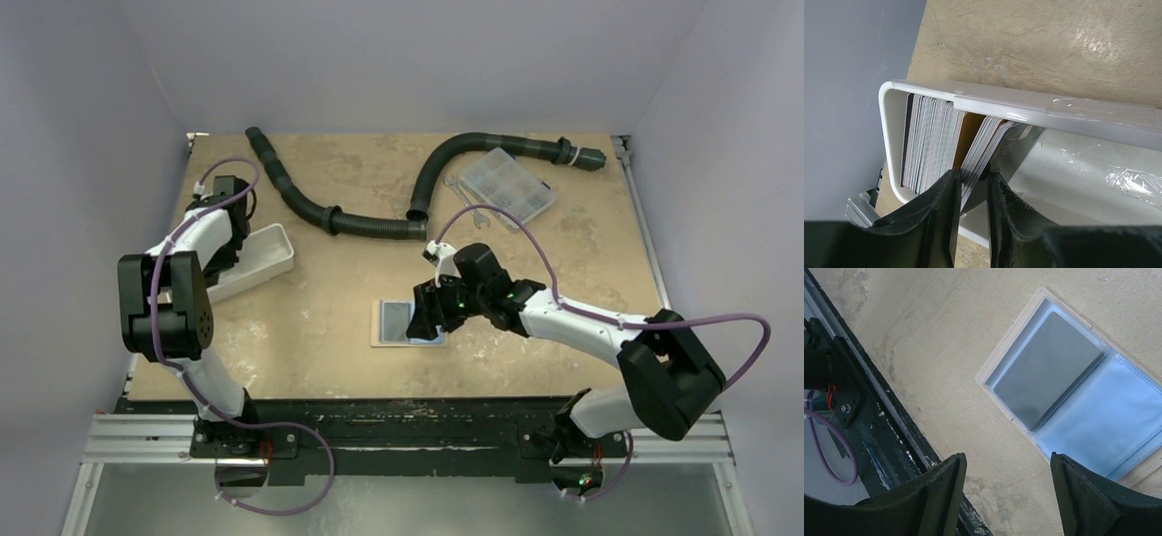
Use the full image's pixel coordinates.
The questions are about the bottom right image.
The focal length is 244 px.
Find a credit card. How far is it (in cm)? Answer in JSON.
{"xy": [1047, 368], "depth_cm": 19.5}
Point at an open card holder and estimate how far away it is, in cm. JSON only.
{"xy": [1129, 413], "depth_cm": 16.9}
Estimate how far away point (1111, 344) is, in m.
0.179
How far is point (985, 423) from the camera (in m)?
0.243
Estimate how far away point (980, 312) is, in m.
0.239
